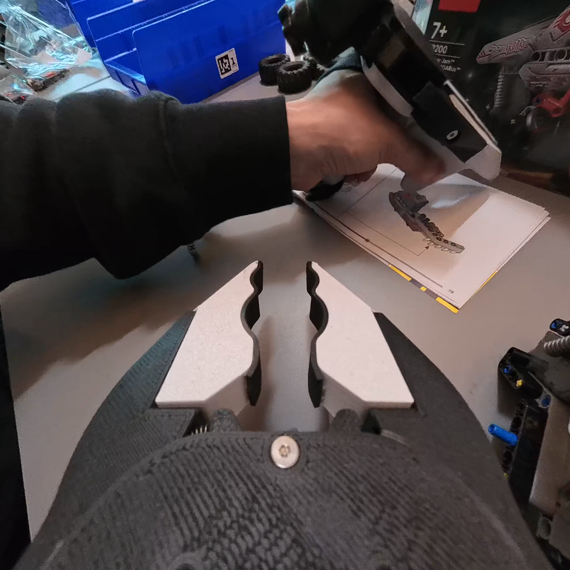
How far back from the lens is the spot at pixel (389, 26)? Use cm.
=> 11.8cm.
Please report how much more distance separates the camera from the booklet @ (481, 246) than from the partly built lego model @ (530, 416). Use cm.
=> 8.3cm.
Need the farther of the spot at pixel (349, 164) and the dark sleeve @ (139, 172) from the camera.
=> The spot at pixel (349, 164).
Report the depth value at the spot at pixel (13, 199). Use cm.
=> 14.2cm.
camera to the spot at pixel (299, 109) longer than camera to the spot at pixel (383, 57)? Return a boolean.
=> True
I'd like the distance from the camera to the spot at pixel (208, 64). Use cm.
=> 39.1cm.
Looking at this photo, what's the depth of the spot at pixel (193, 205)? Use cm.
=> 16.5cm.
